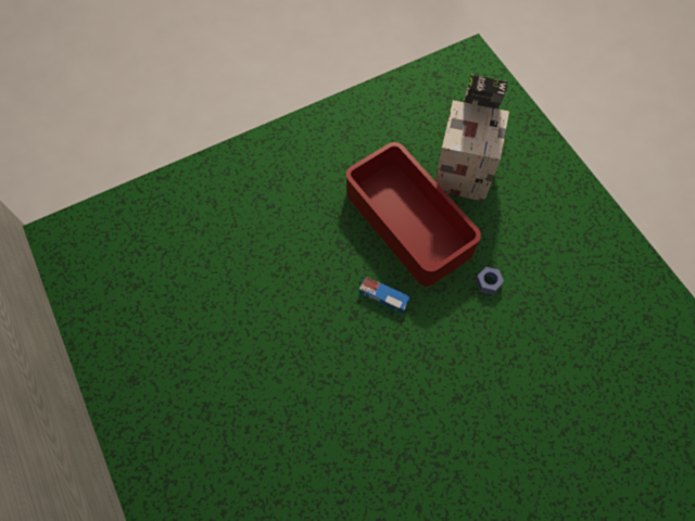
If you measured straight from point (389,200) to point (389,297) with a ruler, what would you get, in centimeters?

16.2

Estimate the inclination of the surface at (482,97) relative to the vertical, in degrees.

23

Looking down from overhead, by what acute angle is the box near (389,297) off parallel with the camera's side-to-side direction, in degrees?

27

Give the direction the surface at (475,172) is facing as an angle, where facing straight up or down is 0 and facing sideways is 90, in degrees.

90

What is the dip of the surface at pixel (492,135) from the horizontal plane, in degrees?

0

